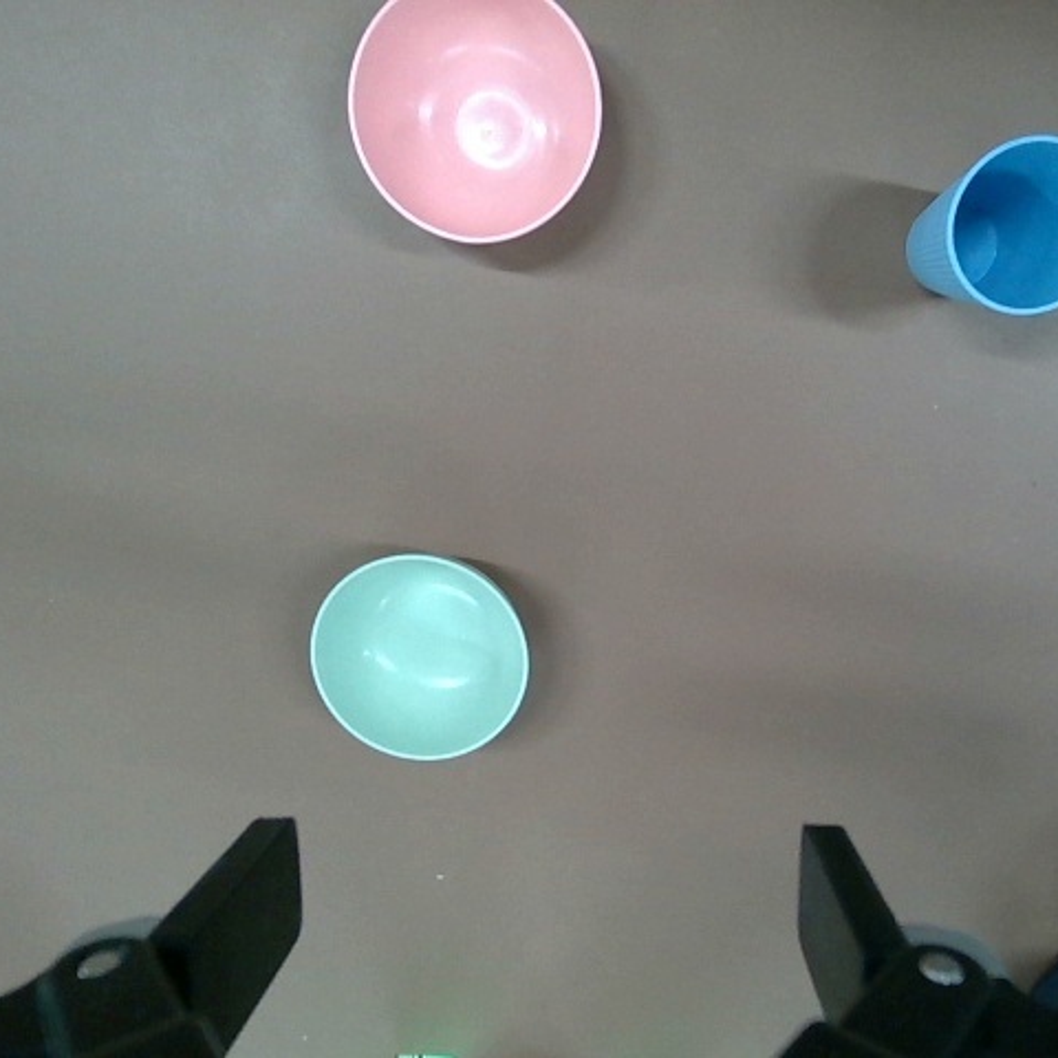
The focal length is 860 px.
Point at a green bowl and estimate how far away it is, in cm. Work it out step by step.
Position in the image: (419, 651)
Endpoints: (311, 656), (527, 656)
Span in the image = 527 - 311 = 216 px
Physical span: about 13.7 cm
Distance = focal length * physical span / span in the image = 860 * 13.7 / 216 = 54.5 cm
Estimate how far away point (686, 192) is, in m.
0.509
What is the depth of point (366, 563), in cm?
57.0
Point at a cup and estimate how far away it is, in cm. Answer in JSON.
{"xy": [1017, 236], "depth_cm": 49.0}
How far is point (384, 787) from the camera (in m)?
0.610
